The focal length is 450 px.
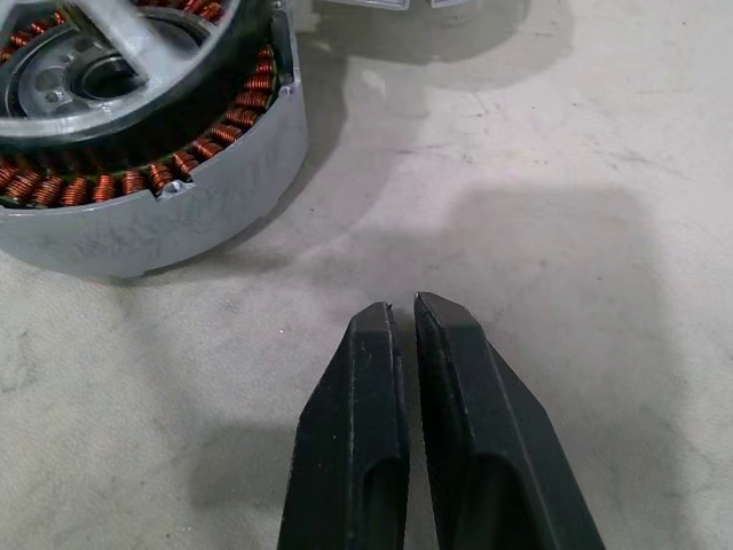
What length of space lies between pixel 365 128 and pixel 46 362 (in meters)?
0.099

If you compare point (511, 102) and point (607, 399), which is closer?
point (607, 399)

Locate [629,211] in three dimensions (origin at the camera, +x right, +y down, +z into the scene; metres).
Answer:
(0.071, -0.017, 0.119)

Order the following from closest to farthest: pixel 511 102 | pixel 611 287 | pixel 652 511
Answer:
pixel 652 511 < pixel 611 287 < pixel 511 102

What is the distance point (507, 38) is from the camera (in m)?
0.148

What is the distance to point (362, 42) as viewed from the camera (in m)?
0.145

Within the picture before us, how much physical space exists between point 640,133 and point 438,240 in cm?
7.3

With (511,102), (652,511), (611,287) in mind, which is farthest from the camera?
(511,102)

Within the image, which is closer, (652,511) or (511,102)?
(652,511)

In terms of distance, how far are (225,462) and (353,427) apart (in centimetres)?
4.3

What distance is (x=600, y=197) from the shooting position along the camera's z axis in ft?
0.397

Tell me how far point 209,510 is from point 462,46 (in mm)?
147

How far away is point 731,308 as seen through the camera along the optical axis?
10.5cm

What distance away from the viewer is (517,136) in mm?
130

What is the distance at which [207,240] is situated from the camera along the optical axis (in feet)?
0.339

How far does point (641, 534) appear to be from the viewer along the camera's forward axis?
0.084 m

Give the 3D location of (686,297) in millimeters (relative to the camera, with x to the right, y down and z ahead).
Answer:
(78, 5, 107)

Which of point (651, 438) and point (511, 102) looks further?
point (511, 102)

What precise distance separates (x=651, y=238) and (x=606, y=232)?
0.037 feet

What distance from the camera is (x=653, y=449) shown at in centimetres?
9.1

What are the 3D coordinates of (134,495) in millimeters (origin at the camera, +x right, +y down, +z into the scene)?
(-44, 43, 87)

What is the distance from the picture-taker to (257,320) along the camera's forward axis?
0.104m

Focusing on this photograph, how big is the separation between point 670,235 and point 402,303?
7.3 cm
